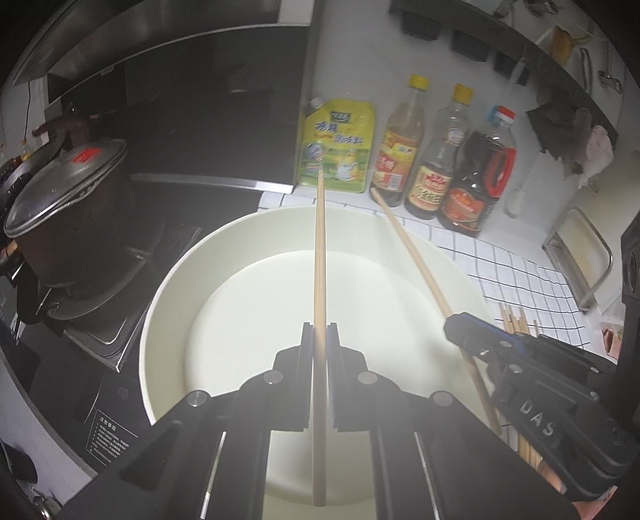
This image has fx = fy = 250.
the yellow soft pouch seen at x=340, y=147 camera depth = 0.40 metres
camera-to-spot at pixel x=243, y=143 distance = 0.37 metres
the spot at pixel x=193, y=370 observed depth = 0.17 metres
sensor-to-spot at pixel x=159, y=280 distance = 0.24 metres
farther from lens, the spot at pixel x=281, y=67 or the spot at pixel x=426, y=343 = the spot at pixel x=281, y=67
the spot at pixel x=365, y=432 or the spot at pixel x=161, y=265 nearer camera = the spot at pixel x=365, y=432
